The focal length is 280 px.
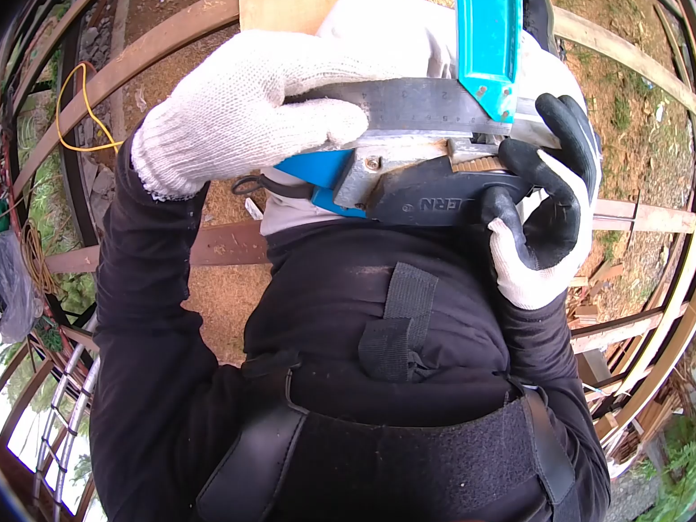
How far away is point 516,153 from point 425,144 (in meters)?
0.061

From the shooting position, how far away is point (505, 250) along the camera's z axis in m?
0.148

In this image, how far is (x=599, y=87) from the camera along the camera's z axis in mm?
841

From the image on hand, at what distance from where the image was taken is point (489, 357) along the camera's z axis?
0.703ft

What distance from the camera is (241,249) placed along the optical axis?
54.1cm

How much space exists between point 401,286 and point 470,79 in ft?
0.509

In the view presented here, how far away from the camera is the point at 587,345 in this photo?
2.431 ft

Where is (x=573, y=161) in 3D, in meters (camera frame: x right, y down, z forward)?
(0.139, -0.062, 0.119)

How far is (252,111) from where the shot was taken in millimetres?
115

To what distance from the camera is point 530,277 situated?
15.2 centimetres

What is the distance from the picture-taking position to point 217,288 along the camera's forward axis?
6.025 feet

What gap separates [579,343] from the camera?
0.735 metres

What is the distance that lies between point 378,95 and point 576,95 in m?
0.282

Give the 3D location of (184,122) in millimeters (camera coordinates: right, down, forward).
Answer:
(-84, -69, 108)

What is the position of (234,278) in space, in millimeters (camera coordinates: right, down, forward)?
(-762, 115, 1735)
